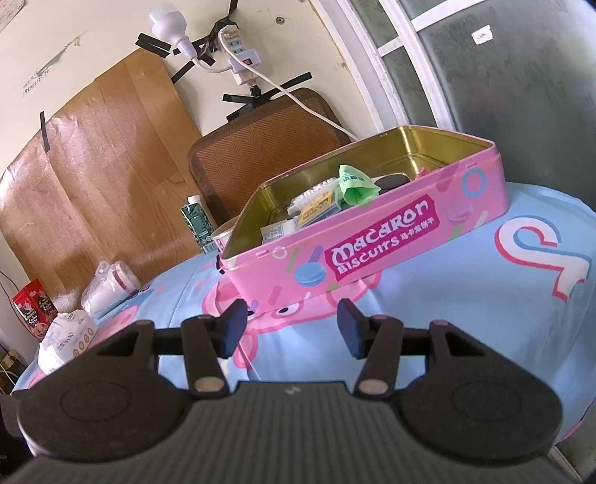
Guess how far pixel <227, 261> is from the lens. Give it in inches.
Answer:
10.1 inches.
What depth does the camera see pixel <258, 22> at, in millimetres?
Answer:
538 millimetres.
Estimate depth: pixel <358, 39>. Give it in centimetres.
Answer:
54.2 centimetres.
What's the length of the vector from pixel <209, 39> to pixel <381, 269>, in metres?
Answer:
0.635 metres.
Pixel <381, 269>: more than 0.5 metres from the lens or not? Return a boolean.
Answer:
False
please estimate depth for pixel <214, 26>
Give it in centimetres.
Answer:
49.3 centimetres.
